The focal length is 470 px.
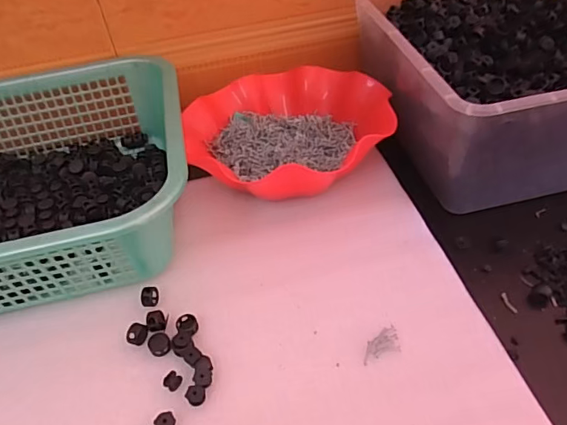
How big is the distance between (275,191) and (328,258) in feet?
0.259

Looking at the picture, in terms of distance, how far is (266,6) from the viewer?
1.884 ft

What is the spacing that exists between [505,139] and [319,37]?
301 mm

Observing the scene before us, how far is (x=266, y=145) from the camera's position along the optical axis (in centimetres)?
50.7

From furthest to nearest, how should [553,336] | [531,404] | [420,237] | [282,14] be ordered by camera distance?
1. [282,14]
2. [420,237]
3. [553,336]
4. [531,404]

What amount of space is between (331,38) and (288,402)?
0.456m

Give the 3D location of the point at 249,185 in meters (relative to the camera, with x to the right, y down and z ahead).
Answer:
(-0.033, -0.026, 0.452)

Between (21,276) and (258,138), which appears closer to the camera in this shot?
(21,276)

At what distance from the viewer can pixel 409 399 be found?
0.337m

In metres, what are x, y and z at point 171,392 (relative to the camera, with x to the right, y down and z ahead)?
(-0.084, 0.134, 0.354)

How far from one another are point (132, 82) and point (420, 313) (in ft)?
1.378

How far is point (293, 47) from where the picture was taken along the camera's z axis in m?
0.616

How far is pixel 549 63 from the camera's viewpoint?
48.3cm

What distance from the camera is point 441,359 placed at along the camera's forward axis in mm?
354

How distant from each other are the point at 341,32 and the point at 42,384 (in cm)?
51.1

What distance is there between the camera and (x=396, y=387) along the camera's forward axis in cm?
34.4

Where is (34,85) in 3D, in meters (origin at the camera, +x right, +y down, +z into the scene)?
(-0.292, -0.149, 0.555)

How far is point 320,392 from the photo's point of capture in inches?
13.73

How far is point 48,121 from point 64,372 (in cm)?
33.3

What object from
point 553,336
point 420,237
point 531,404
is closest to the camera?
point 531,404

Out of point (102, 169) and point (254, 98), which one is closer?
point (102, 169)

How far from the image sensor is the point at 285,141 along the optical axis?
51.0 centimetres

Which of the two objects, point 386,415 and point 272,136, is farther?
point 272,136
